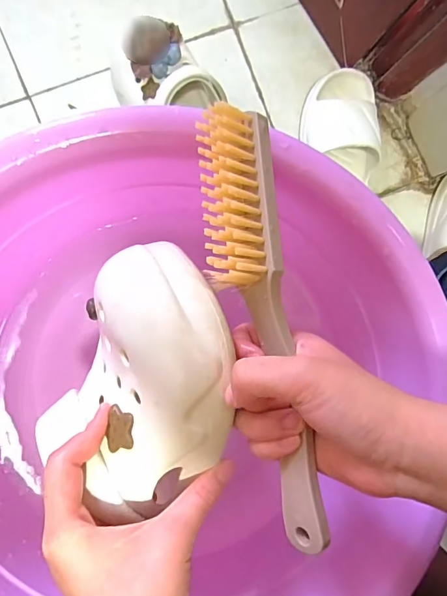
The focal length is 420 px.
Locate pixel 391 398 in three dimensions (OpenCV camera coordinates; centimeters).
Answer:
(7.9, 4.8, 19.9)

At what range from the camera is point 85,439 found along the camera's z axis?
0.24 meters

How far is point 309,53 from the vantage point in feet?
2.01

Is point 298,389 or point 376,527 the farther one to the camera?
point 376,527

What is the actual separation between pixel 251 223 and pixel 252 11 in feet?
1.73

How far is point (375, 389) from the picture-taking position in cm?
20.0

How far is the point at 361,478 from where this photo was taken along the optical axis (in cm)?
20.6

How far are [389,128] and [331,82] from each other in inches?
4.52

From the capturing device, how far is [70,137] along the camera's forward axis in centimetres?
25.5

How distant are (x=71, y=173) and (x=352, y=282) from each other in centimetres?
22.6

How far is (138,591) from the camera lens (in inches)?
7.90

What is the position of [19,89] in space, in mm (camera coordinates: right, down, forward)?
(-278, -284, 573)

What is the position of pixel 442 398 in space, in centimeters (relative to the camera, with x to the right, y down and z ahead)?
(15.7, 7.2, 30.1)

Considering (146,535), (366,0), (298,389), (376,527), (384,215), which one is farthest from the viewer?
(366,0)

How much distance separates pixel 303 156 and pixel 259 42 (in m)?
0.43

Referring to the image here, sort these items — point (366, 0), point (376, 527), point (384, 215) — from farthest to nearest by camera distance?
point (366, 0) > point (376, 527) > point (384, 215)

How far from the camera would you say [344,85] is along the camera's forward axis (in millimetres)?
591

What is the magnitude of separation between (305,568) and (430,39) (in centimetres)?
56.1

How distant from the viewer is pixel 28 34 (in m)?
0.57

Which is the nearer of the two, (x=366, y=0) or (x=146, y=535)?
(x=146, y=535)

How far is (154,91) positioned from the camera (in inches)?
20.68

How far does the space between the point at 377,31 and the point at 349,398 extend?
20.63 inches

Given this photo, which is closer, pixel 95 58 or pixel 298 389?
pixel 298 389
